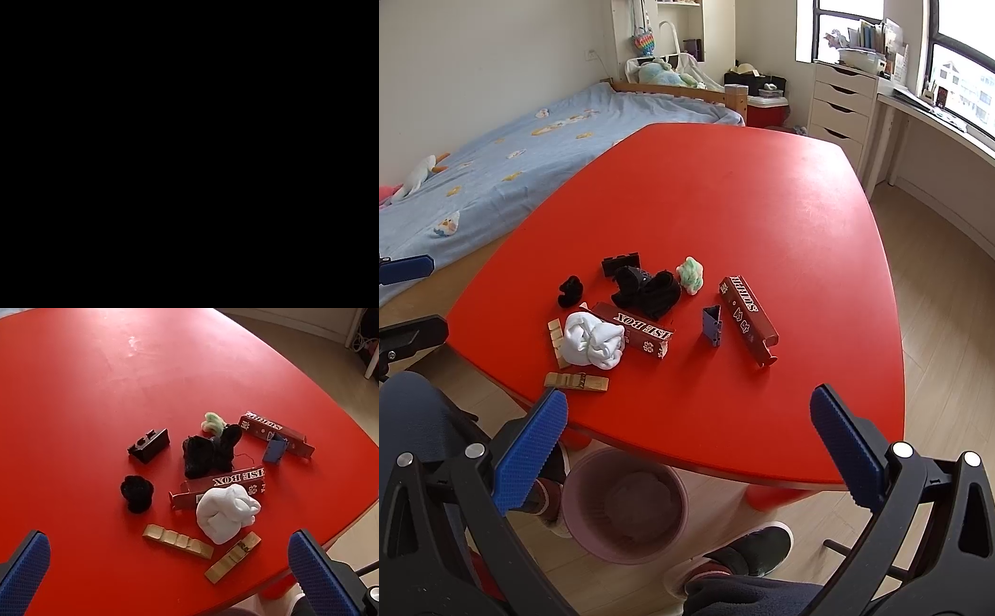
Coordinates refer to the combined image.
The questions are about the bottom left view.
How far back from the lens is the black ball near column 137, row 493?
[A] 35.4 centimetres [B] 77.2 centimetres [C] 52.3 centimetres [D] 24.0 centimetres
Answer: D
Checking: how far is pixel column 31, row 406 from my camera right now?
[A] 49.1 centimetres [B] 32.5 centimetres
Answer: B
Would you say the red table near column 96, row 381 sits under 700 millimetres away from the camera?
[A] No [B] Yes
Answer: B
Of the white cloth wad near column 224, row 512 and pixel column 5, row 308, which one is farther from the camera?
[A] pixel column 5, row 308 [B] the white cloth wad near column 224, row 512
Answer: A
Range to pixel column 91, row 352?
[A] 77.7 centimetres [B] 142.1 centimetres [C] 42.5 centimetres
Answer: C
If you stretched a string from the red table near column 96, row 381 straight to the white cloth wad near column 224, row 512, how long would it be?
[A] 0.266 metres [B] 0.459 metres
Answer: A
